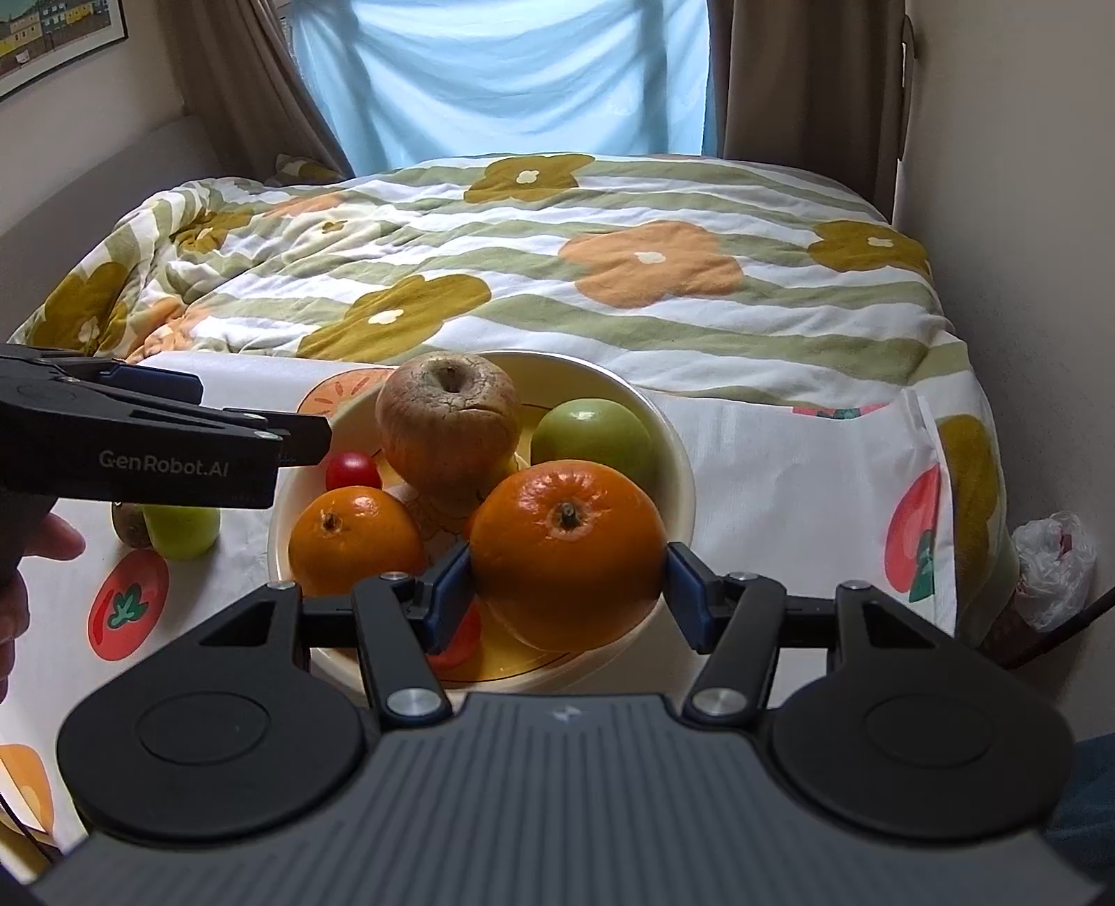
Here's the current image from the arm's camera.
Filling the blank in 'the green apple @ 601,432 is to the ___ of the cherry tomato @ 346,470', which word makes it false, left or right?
left
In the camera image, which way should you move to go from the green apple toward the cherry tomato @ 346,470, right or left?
left
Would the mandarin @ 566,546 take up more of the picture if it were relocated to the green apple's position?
no
